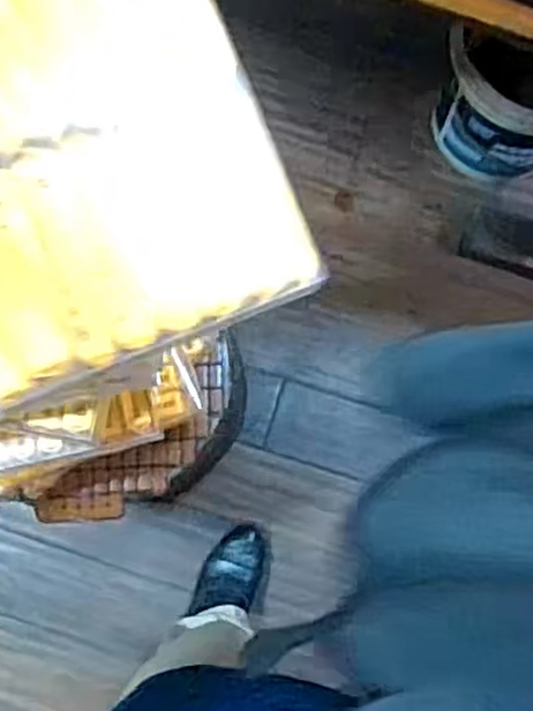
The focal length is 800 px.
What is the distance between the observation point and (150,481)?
37.86 inches

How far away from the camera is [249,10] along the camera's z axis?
52.45 inches

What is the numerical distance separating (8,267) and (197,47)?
0.599 feet

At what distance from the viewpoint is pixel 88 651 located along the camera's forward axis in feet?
4.39

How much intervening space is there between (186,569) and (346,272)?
631 millimetres

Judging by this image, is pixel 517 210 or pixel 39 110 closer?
pixel 39 110

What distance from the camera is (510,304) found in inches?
58.34

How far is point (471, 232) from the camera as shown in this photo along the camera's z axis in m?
1.47

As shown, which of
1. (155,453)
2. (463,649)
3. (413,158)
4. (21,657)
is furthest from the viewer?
(413,158)

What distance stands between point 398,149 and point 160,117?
1.03 meters

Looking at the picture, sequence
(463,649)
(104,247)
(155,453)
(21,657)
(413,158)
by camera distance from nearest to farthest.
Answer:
(463,649)
(104,247)
(155,453)
(21,657)
(413,158)

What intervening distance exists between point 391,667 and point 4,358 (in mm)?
284

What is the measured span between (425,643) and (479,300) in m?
1.25

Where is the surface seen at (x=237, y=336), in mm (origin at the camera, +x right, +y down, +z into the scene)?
(-50, -33, 1346)

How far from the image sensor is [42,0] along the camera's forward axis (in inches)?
19.17

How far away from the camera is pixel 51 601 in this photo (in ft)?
4.38

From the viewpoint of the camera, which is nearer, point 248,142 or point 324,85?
point 248,142

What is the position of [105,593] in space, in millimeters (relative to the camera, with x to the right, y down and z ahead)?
(-272, 400, 1356)

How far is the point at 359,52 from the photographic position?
138.8 cm

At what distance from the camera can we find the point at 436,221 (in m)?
1.49

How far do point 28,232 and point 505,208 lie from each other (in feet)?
3.70

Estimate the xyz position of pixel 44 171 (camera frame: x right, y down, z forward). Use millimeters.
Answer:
(-133, -110, 475)

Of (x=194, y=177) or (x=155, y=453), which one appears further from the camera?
(x=155, y=453)
